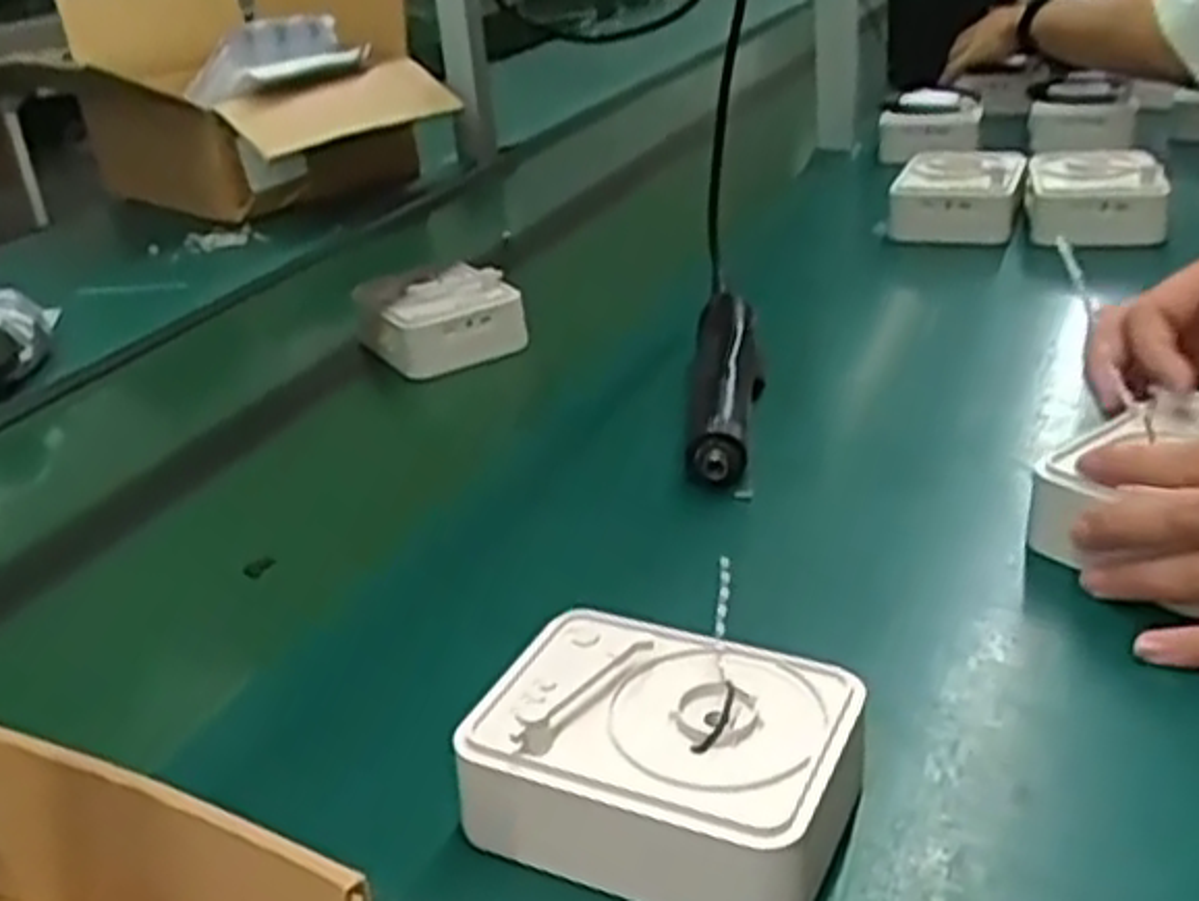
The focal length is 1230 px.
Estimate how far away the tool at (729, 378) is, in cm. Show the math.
Edge pixels: (740, 296), (707, 488)
Physical span parallel to the image plane ≈ 11.6 cm
Span in pixels = √((740 − 707)² + (488 − 296)²) = 195 px
Distance from the camera = focal length × physical span / span in pixels = 1230 × 11.6 / 195 = 73.2 cm
